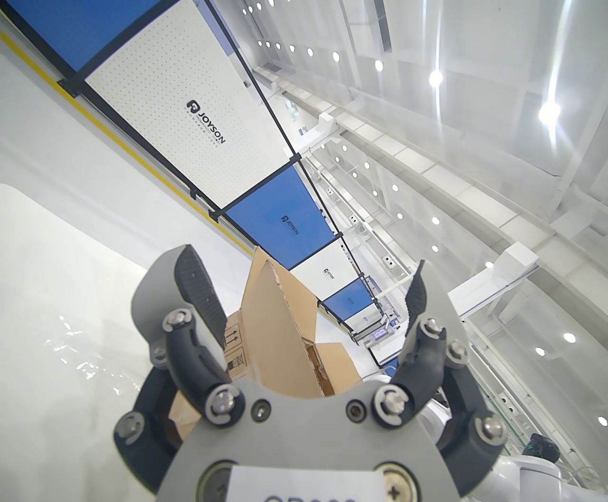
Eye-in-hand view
Q1. Is the gap between the camera and the spot at <332, 339> smaller than 19 ft?
A1. yes

Q2. Which object has the greater depth, the spot at <113, 324> or the spot at <90, 224>? Answer in a sentence.
A2. The spot at <90, 224> lies farther out.

Q3. Give me the direct distance from the spot at <90, 224> to the spot at <531, 138>. A rough figure will do. Tell me briefly.
A3. Around 23 ft, point to point.

Q4. Can you tell how far the spot at <88, 195> is from the camera? A rough figure will do. Tell me briefly.
A4. 4 ft.

Q5. I'd like to know which is nearer the camera: the spot at <531, 138> or the spot at <129, 129>. Answer in a sentence.
A5. I'd say the spot at <129, 129>.

Q6. Find the real distance, not the image one, between the spot at <113, 324> and the spot at <88, 195>. A rough figure will do. Answer in a sentence.
A6. I get 4 ft.

Q7. Between the spot at <332, 339> and the spot at <129, 129>, what's the distance? A rough figure will do. Tell me briefly.
A7. Best guess: 12 ft.

